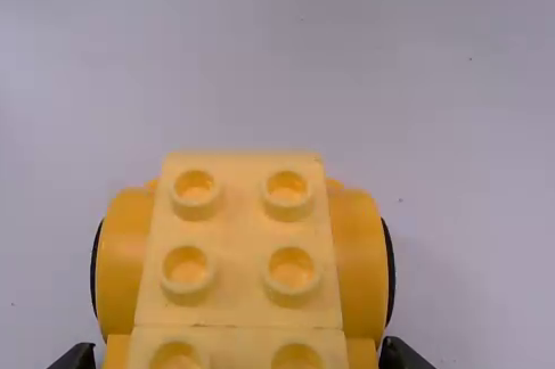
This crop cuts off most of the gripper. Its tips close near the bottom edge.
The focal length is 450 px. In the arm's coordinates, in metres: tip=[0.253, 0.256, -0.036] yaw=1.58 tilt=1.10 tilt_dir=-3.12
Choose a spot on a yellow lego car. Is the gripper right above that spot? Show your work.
Yellow lego car: pixel (237, 294)
Spot straight below the gripper: (239, 367)
Gap right in the picture ≈ 0.000 m
Gap up in the picture ≈ 0.001 m
Picture right, in the arm's axes = (cos(yaw), sin(yaw)) = (cos(1.58), sin(1.58)) = (-0.009, 1.000)
Picture up, in the arm's axes = (-sin(yaw), cos(yaw)) = (-1.000, -0.009)
Move = gap right × picture right + gap up × picture up = 0.000 × (-0.009, 1.000) + 0.001 × (-1.000, -0.009) = (-0.001, 0.000) m
Goal = tip + move = (0.253, 0.256) + (-0.001, 0.000) = (0.252, 0.256) m
Length of the move = √((-0.001)² + 0.000²) = 0.001 m
Lined up (within 0.02 m)? 0.001 < 0.02, so yes
